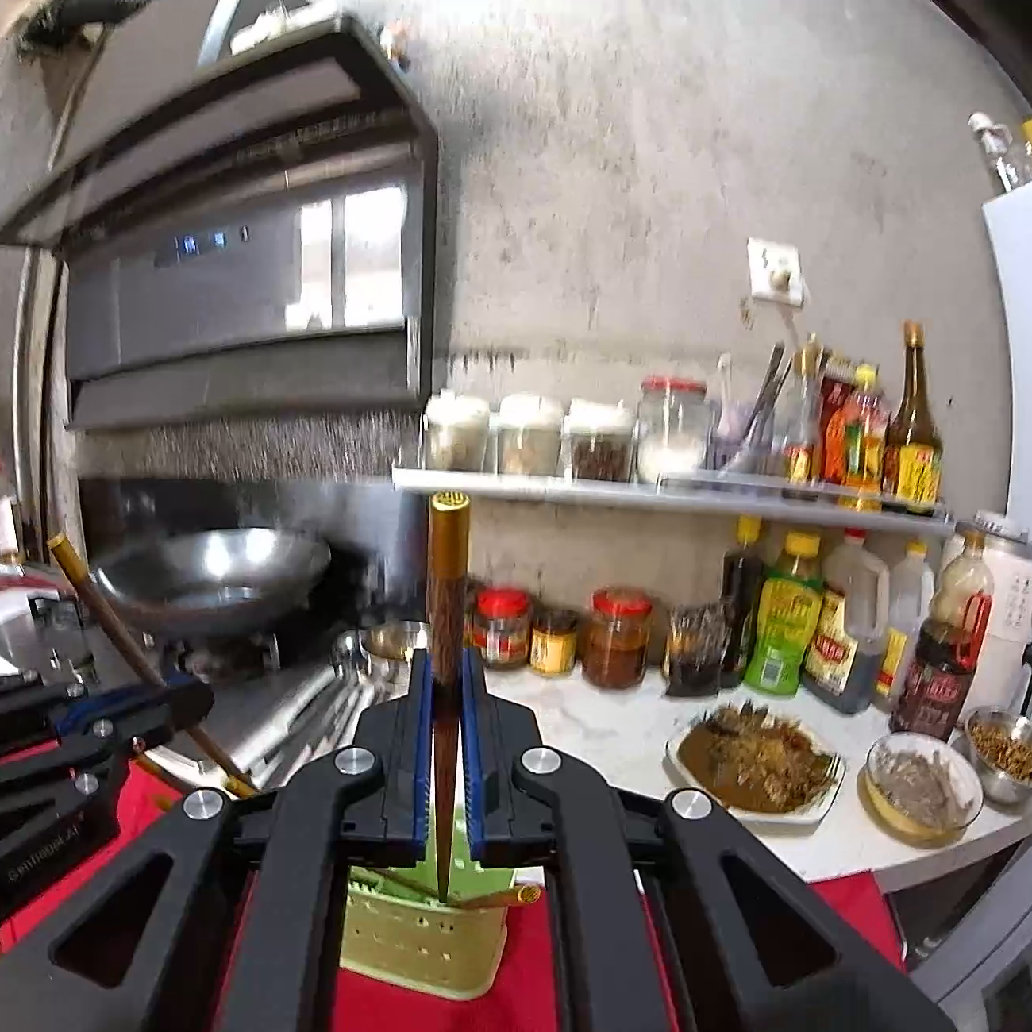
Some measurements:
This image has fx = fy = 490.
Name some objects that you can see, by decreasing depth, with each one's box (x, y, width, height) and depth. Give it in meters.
- metal bowl: [93, 529, 237, 110]; 0.765 m
- red-lidded glass jar: [473, 587, 59, 83]; 0.685 m
- metal bowl: [361, 621, 68, 64]; 0.670 m
- red-lidded glass jar: [583, 587, 70, 102]; 0.623 m
- white-lidded jar: [422, 390, 68, 82]; 0.605 m
- dark glass bottle: [721, 515, 44, 173]; 0.592 m
- white-lidded jar: [497, 394, 67, 82]; 0.578 m
- white-lidded jar: [563, 399, 72, 83]; 0.562 m
- green bottle: [745, 532, 77, 164]; 0.557 m
- white plate of food: [666, 702, 181, 126]; 0.401 m
- green plastic basket: [341, 808, 173, 192]; 0.216 m

